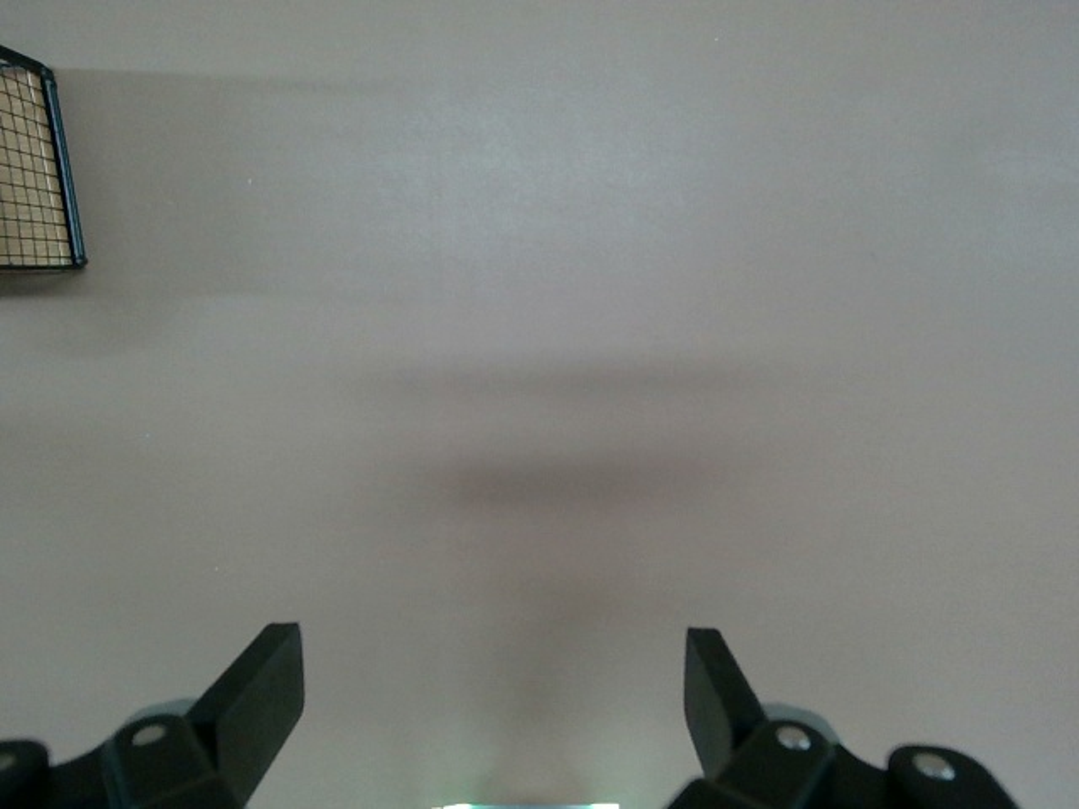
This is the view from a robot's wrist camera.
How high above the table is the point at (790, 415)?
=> 0.0 centimeters
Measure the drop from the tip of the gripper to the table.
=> 42.5 centimeters
